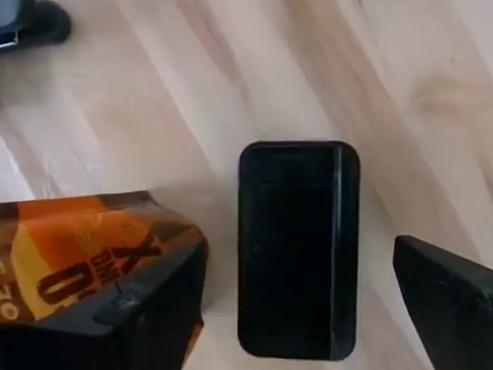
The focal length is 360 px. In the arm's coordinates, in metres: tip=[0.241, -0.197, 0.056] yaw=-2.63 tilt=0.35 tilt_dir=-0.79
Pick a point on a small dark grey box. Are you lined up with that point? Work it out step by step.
Small dark grey box: at (298, 247)
Where the gripper would land: (302, 251)
Error right in the image ≈ -0.001 m
Error up in the image ≈ 0.005 m
Image right, in the arm's axes = (cos(yaw), sin(yaw)) = (cos(-2.63), sin(-2.63)) = (-0.872, -0.490)
Image up, in the arm's axes = (-sin(yaw), cos(yaw)) = (0.490, -0.872)
Move = error right × image right + error up × image up = -0.001 × (-0.872, -0.490) + 0.005 × (0.490, -0.872) = (0.003, -0.004) m
Goal = tip + move = (0.241, -0.197) + (0.003, -0.004) = (0.244, -0.201) m
Distance to move = √(0.003² + (-0.004)²) = 0.005 m
Lined up (within 0.02 m)? 0.005 < 0.02, so yes
